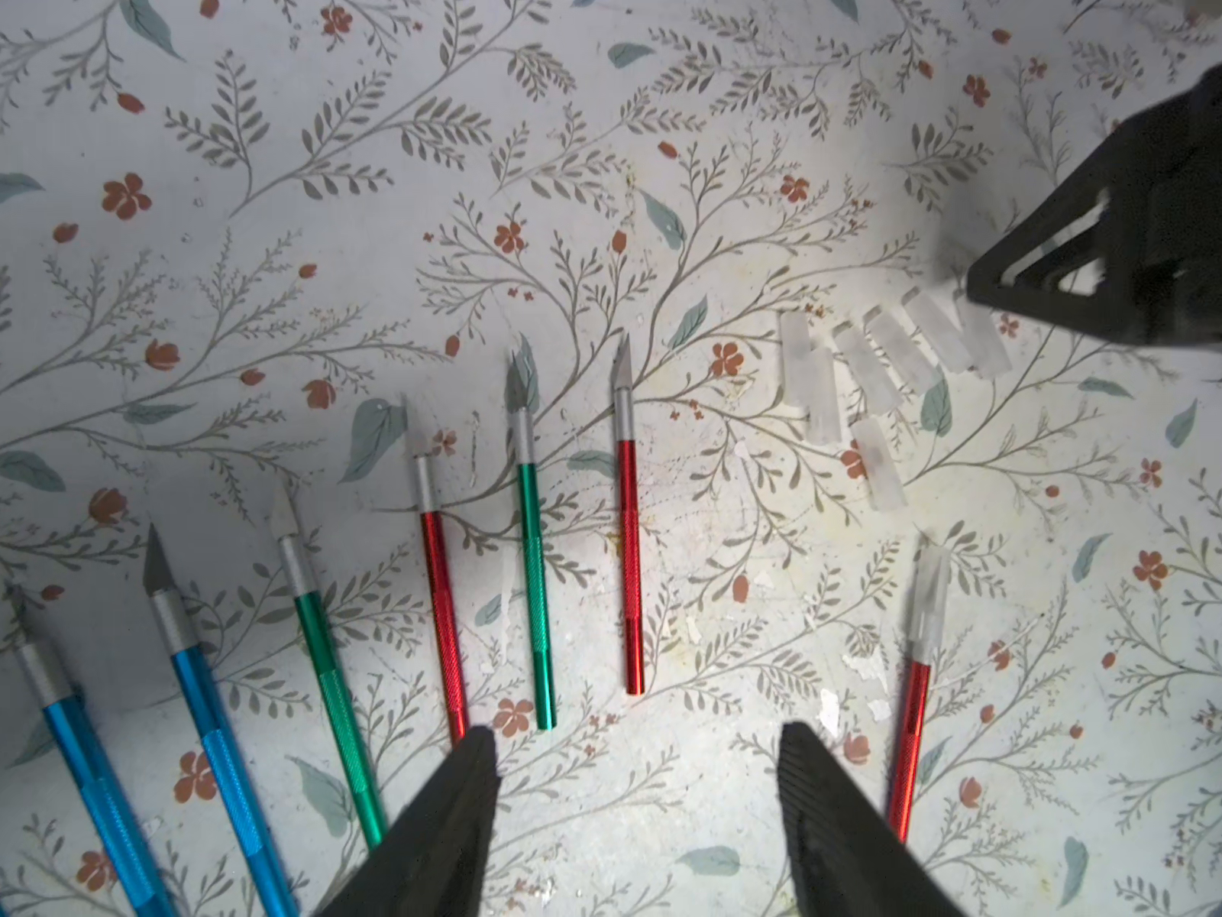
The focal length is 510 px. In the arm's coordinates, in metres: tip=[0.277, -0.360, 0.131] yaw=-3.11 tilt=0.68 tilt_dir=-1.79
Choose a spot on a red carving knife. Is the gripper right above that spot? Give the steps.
Red carving knife: pixel (621, 361)
Where the gripper would land: (577, 649)
Offset right in the image ~ 0.015 m
Offset up in the image ~ 0.110 m
Image right, in the arm's axes = (cos(yaw), sin(yaw)) = (cos(-3.11), sin(-3.11)) = (-1.000, -0.032)
Image up, in the arm's axes = (-sin(yaw), cos(yaw)) = (0.032, -1.000)
Move = offset right * image right + offset up * image up = 0.015 * (-1.000, -0.032) + 0.110 * (0.032, -1.000) = (-0.011, -0.110) m
New position = tip + move = (0.277, -0.360) + (-0.011, -0.110) = (0.266, -0.470) m
Length of the move = sqrt((-0.011)**2 + (-0.110)**2) = 0.111 m
Lined up (within 0.02 m)? 0.111 >= 0.02, so no
